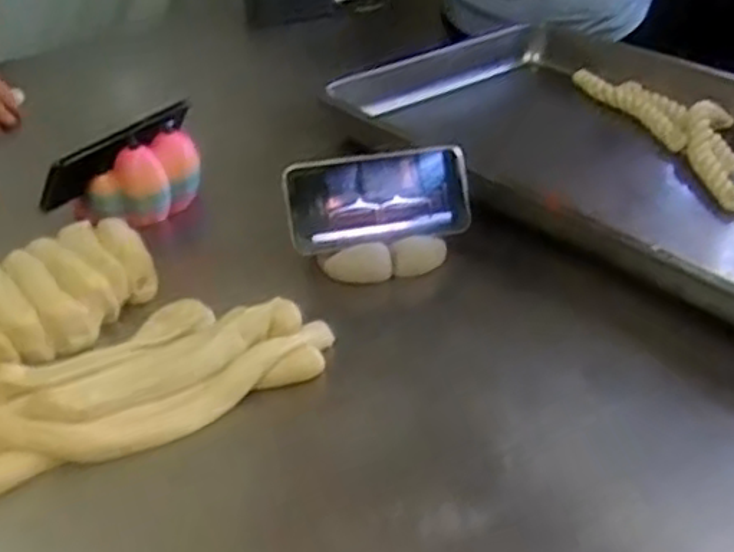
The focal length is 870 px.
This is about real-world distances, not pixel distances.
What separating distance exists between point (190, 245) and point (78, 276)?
18.0cm

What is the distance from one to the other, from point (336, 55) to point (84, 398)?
3.121 ft

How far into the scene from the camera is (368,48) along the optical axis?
1950 millimetres

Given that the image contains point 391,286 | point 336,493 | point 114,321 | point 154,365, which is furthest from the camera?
point 391,286

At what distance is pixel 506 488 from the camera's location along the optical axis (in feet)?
1.766

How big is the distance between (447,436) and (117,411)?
8.39 inches

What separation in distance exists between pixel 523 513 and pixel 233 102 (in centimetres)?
162.1

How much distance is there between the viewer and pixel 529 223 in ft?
2.463

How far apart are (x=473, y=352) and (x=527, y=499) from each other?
127mm

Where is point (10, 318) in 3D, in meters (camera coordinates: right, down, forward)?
(-0.256, 0.031, 0.623)

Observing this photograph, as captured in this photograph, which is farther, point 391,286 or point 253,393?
point 391,286

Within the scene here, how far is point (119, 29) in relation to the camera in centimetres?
181.2

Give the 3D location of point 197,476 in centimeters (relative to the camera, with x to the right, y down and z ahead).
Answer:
(-10.6, 12.6, 54.5)

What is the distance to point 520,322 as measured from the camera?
66.0 centimetres

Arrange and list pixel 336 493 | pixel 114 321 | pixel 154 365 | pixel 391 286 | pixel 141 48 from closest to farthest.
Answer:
pixel 336 493, pixel 154 365, pixel 114 321, pixel 391 286, pixel 141 48

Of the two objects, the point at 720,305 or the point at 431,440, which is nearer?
the point at 431,440

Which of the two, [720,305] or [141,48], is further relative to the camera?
[141,48]

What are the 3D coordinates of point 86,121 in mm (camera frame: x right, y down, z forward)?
(-586, -323, 1815)

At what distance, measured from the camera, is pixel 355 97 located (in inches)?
38.70

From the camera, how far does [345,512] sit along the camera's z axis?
505mm

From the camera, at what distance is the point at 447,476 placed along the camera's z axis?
21.05 inches

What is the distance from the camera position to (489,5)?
58.35 inches

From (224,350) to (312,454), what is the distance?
105 millimetres
